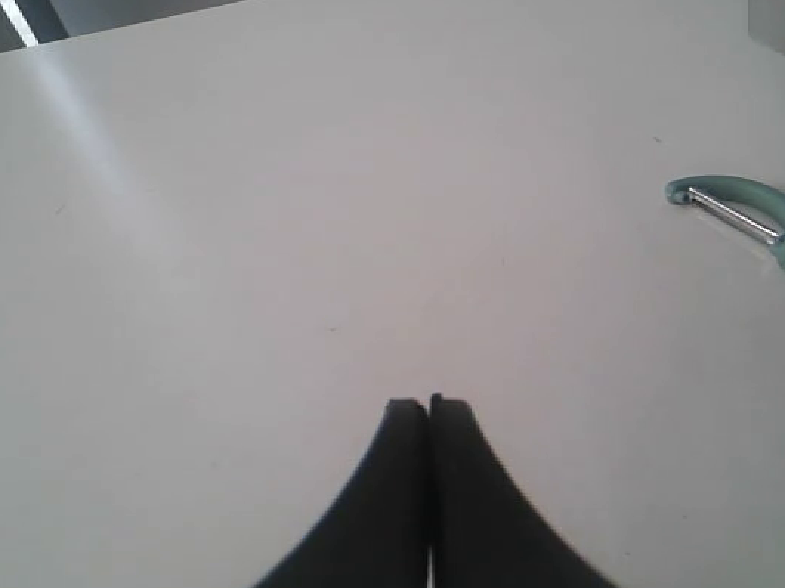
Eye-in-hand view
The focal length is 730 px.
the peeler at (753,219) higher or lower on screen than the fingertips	higher
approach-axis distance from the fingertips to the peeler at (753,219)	224mm
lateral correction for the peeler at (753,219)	right
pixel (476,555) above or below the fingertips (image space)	below
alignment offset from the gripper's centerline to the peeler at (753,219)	right 154mm; down 31mm
